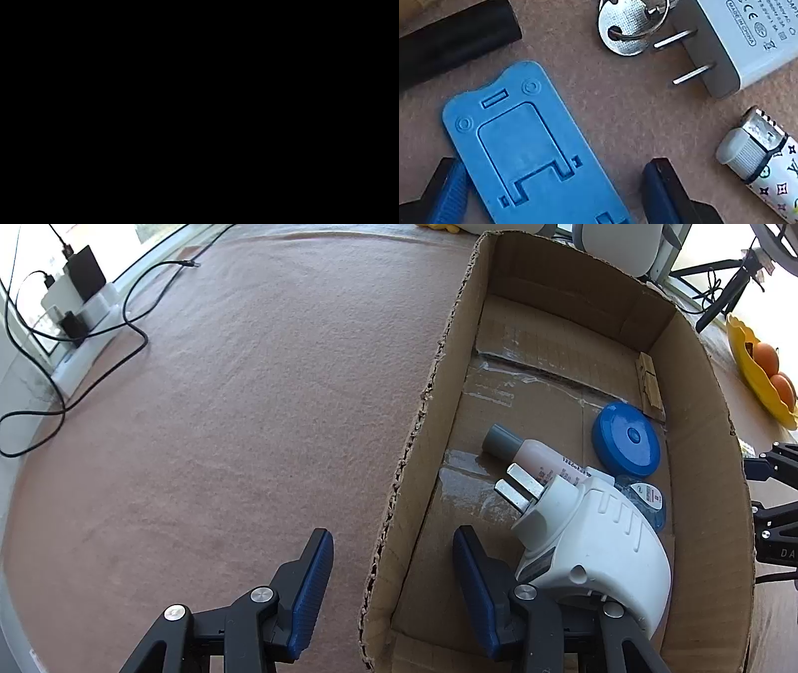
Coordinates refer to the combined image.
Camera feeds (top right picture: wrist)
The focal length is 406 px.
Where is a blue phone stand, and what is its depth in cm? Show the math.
Pixel: (545, 184)
Edge pixels: (491, 219), (596, 157)
Apparent size = √((596 - 491)² + (219 - 157)²) = 122 px
True size ≈ 3.7 cm
Distance = focal length × true size / apparent size = 406 × 3.7 / 122 = 12.3 cm
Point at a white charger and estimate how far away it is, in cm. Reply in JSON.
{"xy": [754, 25], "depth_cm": 11.5}
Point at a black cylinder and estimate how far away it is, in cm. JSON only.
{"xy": [443, 44], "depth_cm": 12.4}
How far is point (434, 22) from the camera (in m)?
0.126
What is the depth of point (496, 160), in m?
0.120
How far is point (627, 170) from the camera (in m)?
0.124
